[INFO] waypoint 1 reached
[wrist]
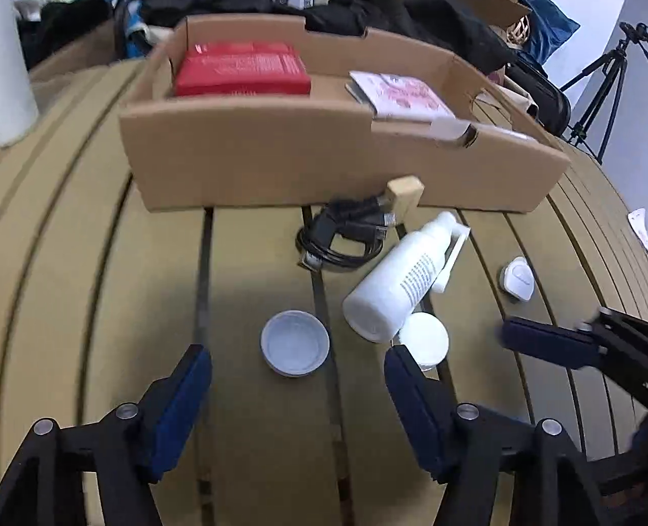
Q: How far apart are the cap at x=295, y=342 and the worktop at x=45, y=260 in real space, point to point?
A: roughly 6.1 in
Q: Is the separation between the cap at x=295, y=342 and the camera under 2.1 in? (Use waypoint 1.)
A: no
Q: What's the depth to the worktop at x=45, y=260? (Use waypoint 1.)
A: roughly 5.2 in
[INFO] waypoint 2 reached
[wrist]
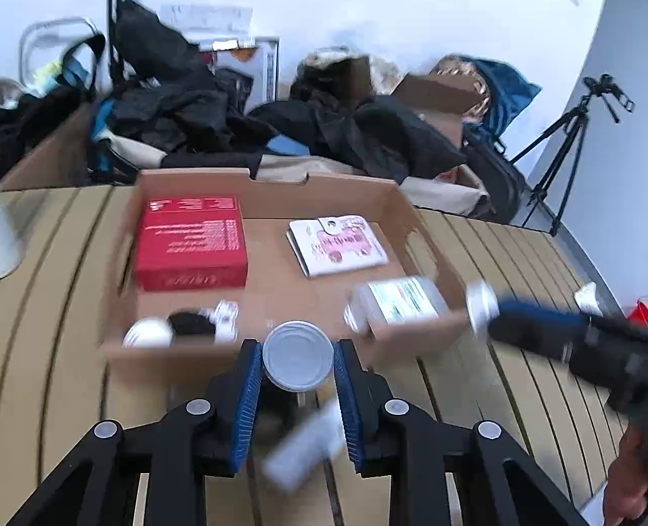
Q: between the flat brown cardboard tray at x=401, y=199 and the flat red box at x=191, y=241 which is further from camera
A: the flat brown cardboard tray
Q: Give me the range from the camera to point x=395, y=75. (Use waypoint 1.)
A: roughly 12.6 in
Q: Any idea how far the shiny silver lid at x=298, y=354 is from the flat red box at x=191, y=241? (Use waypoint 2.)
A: roughly 7.9 in
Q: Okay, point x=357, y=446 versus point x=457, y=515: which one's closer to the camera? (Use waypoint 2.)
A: point x=357, y=446
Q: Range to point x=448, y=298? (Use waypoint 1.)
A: roughly 6.9 in
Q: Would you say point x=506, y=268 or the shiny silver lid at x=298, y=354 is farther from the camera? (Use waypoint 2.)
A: point x=506, y=268
